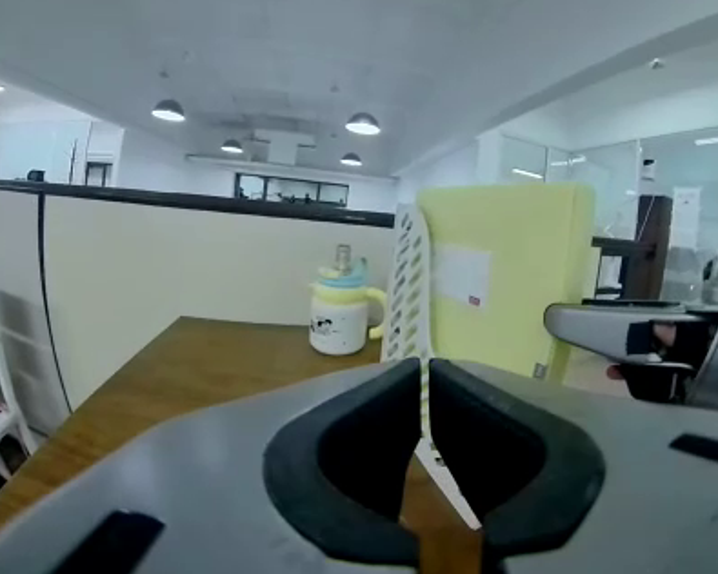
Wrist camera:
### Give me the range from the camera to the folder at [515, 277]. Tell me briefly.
Close to 0.7ft.

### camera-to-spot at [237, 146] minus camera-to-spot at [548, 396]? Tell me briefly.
It's 17.7ft farther away.

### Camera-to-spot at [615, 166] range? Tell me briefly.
Close to 7.4ft.

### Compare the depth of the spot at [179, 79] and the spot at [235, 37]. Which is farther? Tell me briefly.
The more distant is the spot at [179, 79].

